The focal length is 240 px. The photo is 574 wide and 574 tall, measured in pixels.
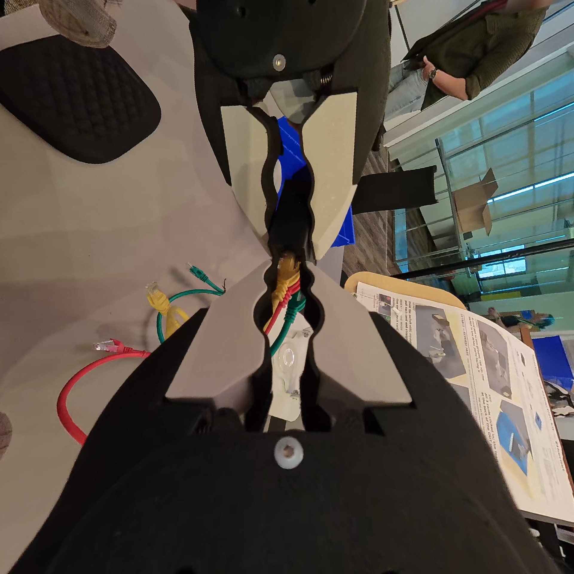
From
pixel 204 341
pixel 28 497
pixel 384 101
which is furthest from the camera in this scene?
pixel 28 497

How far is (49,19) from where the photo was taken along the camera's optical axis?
0.194 m

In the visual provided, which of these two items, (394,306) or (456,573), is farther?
(394,306)

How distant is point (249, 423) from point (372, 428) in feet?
1.351

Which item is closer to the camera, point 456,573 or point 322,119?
point 456,573

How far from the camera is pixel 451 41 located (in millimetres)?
1599

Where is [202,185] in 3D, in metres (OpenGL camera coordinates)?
(-0.155, 0.185, -0.441)

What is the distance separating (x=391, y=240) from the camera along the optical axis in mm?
3880

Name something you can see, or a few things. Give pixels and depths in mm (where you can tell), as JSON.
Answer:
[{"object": "standing person", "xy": [450, 62], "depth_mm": 1622}, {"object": "clipboard", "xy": [465, 372], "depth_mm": 392}, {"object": "black mat", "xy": [71, 102], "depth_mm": 296}, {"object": "green cord", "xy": [293, 311]}, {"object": "switch", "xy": [291, 212], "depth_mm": 155}, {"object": "blue bin", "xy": [342, 230]}]

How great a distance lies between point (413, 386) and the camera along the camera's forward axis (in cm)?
6.7

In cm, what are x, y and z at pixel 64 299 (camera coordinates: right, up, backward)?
(-25.0, -1.4, -27.1)

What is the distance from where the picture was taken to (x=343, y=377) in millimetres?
69

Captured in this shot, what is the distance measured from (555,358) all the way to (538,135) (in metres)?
5.564

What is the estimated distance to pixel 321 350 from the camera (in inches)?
3.07

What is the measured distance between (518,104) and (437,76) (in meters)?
4.151

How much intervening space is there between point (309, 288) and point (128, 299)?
304 millimetres

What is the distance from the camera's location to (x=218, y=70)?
0.393 ft

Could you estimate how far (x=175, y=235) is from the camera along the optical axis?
0.384 metres
